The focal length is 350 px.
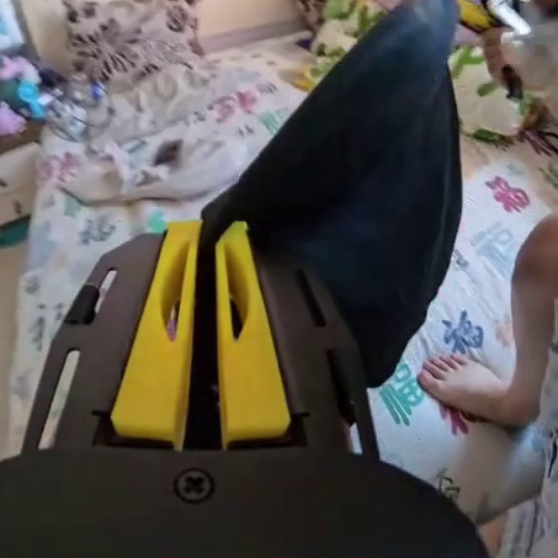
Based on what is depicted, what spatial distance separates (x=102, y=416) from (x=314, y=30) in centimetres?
198.1

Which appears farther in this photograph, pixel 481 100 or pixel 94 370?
pixel 481 100

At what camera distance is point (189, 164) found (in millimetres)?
874

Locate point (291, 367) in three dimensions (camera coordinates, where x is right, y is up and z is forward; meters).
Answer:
(0.003, -0.020, 0.078)

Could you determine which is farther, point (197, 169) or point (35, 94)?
point (35, 94)

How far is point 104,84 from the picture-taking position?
1.143 meters

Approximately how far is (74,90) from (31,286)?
932 mm

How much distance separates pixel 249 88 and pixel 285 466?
1.383m

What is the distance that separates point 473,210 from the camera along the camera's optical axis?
814 mm

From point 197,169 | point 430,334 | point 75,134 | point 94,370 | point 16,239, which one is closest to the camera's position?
point 94,370

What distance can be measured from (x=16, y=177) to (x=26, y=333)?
944 millimetres

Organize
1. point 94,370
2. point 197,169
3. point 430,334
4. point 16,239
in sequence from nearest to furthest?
point 94,370 < point 430,334 < point 197,169 < point 16,239

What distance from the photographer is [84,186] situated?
2.927 feet

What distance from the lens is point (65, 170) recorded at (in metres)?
0.945

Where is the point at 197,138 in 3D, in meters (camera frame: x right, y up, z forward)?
(-0.254, 0.451, 1.027)

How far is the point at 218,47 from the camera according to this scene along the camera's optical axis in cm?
152.0

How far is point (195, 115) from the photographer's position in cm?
111.4

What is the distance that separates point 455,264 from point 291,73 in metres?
1.019

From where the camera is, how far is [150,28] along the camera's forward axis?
44.04 inches

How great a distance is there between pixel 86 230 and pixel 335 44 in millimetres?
1171

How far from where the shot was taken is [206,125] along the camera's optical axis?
107.3 centimetres

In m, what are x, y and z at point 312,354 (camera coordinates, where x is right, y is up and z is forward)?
(0.008, -0.018, 0.082)

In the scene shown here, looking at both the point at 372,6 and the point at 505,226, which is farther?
the point at 372,6
